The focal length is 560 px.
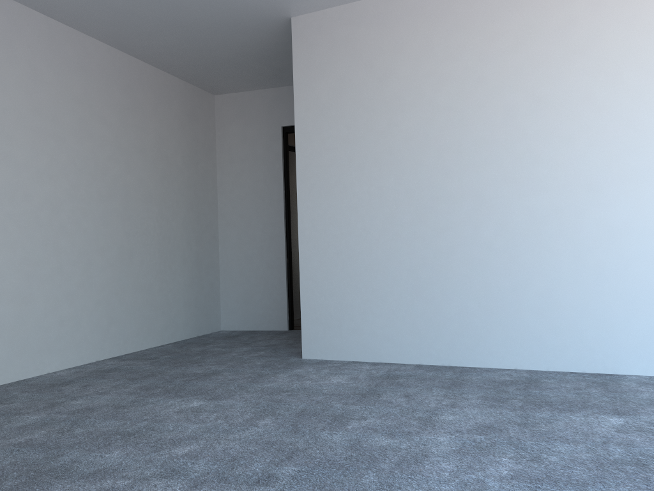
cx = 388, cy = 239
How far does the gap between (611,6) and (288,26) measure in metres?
2.33

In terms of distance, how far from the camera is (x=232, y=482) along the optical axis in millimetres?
1830

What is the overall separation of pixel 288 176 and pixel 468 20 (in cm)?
282

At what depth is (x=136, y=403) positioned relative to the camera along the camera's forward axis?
292 cm

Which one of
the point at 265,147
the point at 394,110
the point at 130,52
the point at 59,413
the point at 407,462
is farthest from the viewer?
the point at 265,147

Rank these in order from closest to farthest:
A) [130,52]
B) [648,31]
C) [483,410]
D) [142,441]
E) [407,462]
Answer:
[407,462] < [142,441] < [483,410] < [648,31] < [130,52]

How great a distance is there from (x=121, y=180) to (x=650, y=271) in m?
3.99

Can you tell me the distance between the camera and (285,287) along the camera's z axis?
574cm

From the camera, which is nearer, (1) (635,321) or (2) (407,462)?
(2) (407,462)

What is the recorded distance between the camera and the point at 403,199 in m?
3.76

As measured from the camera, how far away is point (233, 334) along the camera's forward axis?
5.56 metres

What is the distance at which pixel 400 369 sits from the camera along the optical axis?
140 inches

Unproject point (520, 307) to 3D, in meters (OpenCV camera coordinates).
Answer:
(0.80, 0.41, 3.43)

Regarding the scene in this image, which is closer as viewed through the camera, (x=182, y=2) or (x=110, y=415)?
(x=110, y=415)

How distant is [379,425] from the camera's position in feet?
7.84

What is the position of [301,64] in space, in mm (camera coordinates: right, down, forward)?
(-634, -1277, 4103)

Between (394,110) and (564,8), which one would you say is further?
(394,110)

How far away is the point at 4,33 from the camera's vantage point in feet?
12.0

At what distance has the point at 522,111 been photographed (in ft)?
11.3

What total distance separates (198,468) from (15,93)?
3063mm

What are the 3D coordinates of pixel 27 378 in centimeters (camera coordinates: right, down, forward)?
(-238, 91, 370)

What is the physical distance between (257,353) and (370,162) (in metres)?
1.75

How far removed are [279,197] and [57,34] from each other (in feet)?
7.80
